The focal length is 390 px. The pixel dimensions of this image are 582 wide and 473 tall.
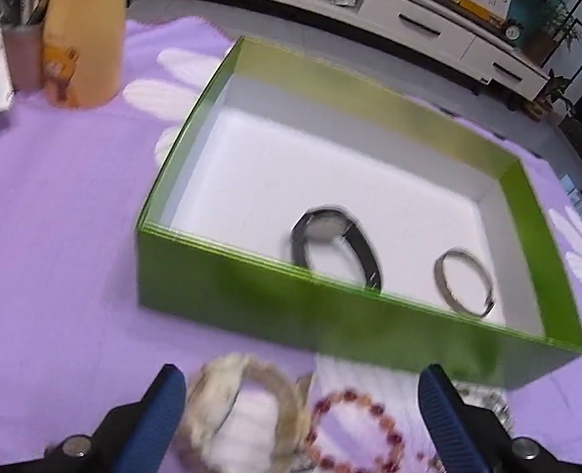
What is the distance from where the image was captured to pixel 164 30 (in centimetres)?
37.6

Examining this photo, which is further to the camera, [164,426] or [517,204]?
[517,204]

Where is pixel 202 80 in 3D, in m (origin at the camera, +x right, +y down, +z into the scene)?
(-0.085, -0.151, 0.351)

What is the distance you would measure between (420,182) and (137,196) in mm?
254

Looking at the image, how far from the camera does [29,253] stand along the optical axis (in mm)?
194

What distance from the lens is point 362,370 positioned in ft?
0.73

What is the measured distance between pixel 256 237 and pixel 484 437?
0.20 metres

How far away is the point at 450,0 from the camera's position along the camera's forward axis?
1652mm

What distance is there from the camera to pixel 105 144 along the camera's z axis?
263mm

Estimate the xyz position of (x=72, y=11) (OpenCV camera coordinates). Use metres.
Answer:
(-0.156, -0.165, 0.215)

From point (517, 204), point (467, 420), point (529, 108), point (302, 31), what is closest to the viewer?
point (467, 420)

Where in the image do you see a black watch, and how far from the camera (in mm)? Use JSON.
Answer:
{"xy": [339, 245], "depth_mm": 275}

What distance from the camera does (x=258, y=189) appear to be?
0.28 m

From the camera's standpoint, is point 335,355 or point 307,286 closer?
point 307,286

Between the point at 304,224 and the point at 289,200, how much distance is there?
50 millimetres

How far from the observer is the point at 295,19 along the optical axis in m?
1.63

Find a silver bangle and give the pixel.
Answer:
(464, 282)

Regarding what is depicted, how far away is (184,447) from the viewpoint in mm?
165

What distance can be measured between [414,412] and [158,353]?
15.6 cm
